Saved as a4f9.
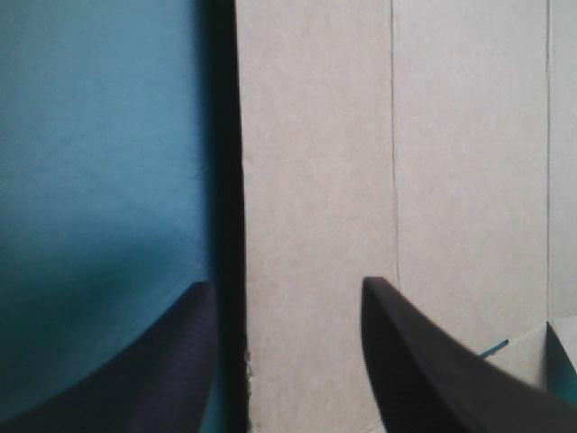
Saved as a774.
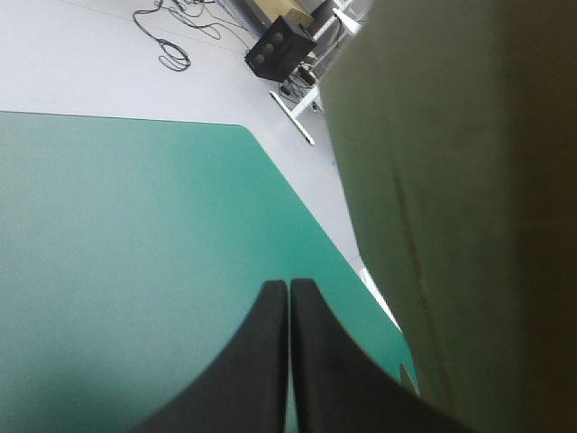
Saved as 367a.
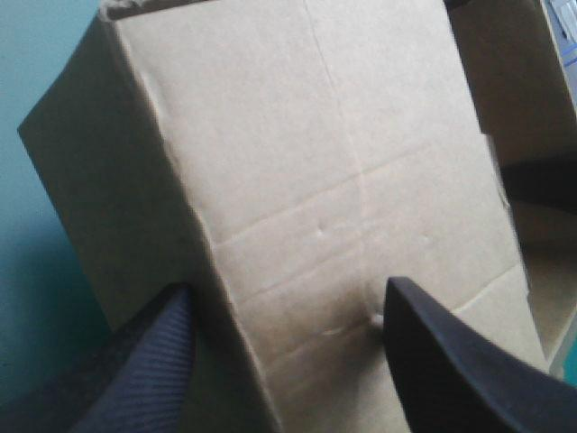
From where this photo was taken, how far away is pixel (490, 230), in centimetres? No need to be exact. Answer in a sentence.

That's 17 centimeters.

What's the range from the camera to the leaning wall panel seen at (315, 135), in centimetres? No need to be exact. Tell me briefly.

Maybe 12 centimeters.

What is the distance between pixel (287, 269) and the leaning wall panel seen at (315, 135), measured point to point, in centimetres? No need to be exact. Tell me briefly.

roughly 4 centimeters

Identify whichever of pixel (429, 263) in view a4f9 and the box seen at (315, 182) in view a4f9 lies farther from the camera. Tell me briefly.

Farther: pixel (429, 263) in view a4f9

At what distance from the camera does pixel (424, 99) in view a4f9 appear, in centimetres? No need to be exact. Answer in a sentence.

Pixel (424, 99) in view a4f9 sits about 22 centimeters away.

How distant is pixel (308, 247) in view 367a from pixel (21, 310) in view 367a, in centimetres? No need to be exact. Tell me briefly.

roughly 19 centimeters

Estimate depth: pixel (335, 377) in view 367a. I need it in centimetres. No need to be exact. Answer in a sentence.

I'd estimate 12 centimeters.

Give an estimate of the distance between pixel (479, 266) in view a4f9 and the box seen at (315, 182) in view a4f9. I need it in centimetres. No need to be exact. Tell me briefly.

Best guess: 13 centimeters.

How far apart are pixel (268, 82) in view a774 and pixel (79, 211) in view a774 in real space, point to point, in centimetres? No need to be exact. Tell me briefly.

Roughly 302 centimeters.

